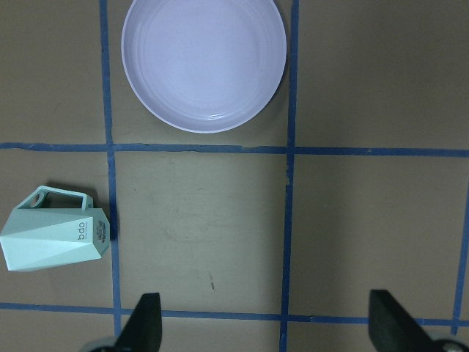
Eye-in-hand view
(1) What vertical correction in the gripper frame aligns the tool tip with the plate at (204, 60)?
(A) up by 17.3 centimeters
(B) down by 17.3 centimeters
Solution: A
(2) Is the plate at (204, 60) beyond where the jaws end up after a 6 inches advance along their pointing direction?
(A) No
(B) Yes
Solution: B
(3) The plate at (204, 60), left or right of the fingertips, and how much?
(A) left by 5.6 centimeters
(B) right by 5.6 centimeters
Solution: A
